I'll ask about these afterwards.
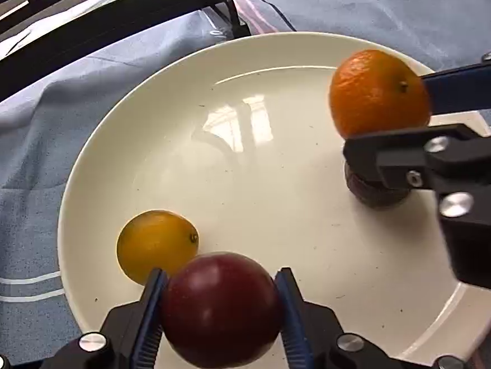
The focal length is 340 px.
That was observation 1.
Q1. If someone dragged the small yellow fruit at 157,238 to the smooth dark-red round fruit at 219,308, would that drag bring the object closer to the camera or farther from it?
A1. closer

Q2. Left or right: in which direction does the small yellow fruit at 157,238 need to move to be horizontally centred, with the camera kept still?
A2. right

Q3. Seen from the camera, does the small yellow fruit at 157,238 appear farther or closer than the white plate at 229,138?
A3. closer

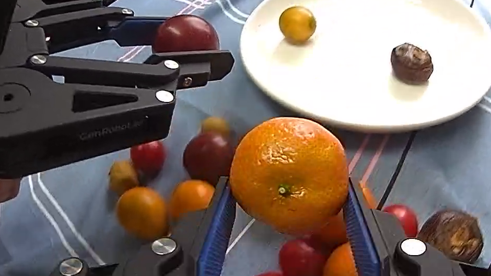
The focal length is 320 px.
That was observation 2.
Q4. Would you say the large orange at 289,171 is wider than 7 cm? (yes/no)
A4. no

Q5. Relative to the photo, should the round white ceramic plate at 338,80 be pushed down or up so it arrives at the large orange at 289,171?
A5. down

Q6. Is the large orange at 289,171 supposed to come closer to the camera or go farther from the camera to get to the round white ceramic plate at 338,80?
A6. farther

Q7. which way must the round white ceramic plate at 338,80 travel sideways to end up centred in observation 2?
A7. left

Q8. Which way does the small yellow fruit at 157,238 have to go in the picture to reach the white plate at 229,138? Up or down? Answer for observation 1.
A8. up

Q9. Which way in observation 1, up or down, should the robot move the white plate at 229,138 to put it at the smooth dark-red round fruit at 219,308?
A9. down

